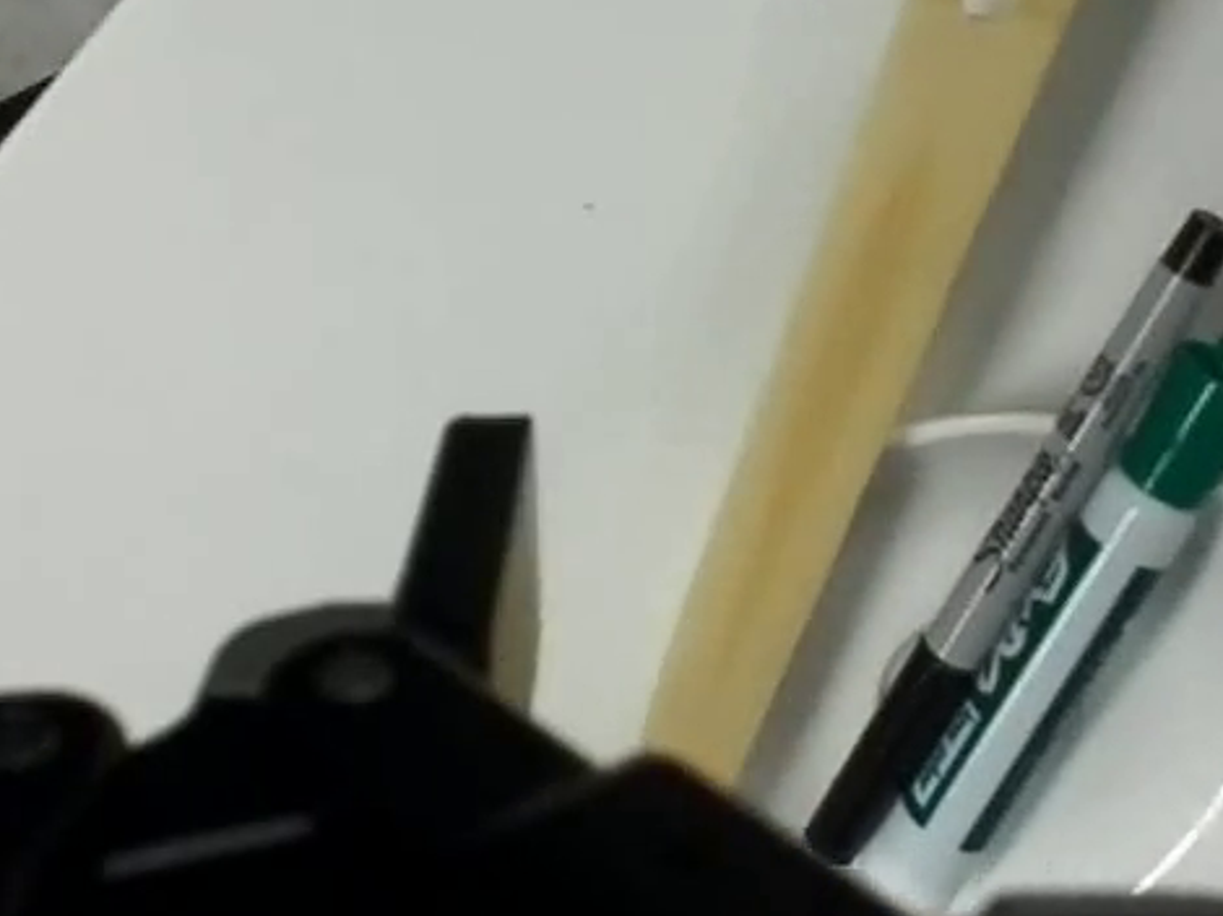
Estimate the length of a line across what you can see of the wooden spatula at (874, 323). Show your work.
Actual size ≈ 2.2 cm
Edges: (799, 296), (929, 344)
Apparent size = √((929 - 799)² + (344 - 296)²) = 139 px
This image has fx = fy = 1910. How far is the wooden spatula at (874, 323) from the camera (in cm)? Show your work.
Distance from the camera = focal length · actual size / apparent size = 1910 · 2.2 / 139 = 30.2 cm
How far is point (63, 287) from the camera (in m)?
0.334
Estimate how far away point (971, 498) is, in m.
0.341
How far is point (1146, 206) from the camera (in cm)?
33.2
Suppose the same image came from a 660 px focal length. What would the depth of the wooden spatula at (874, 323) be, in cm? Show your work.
Distance from the camera = focal length · actual size / apparent size = 660 · 2.2 / 139 = 10.4 cm
